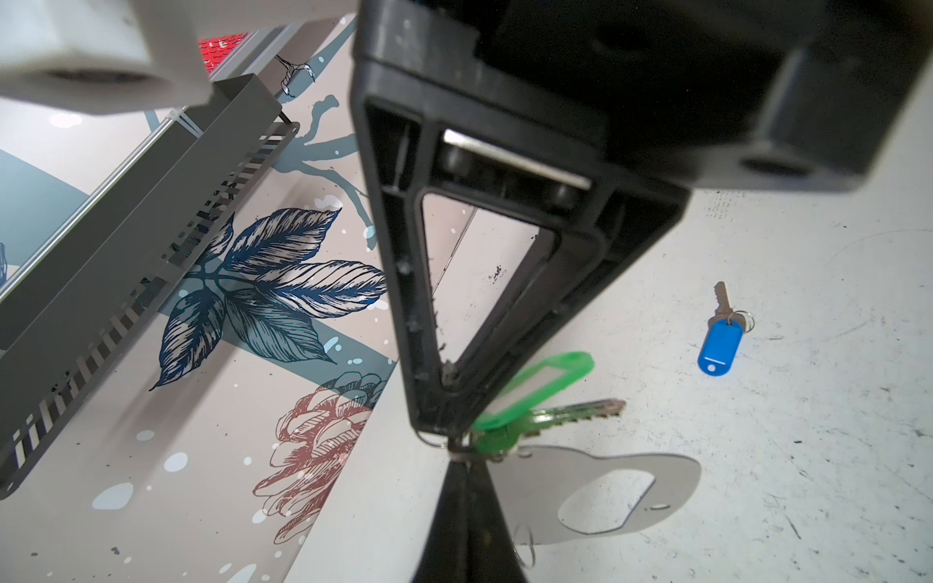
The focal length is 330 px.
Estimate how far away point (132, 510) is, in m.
0.410
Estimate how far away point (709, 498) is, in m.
0.235
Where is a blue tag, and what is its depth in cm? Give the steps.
Pixel: (720, 347)
Endpoints: (709, 375), (729, 323)
Size in pixels = √((729 - 709)² + (375 - 323)²) = 56 px
True size ≈ 4.5 cm
Depth = focal length · true size / size in pixels = 330 · 4.5 / 56 = 26.5 cm
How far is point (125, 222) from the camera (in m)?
0.277
